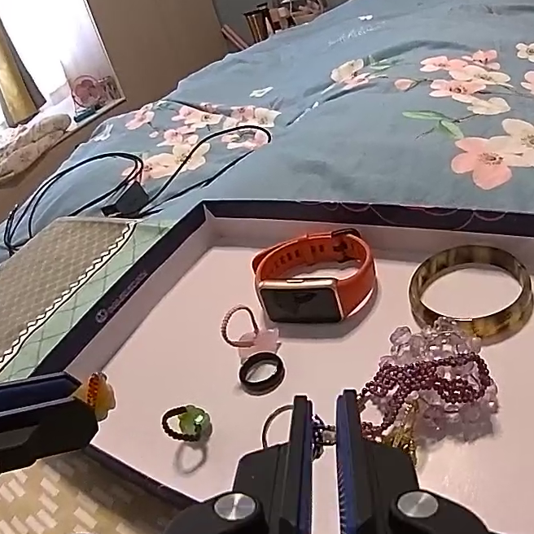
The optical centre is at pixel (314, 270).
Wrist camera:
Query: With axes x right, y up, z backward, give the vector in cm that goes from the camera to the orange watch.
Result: (0.2, -0.6, -24.8)
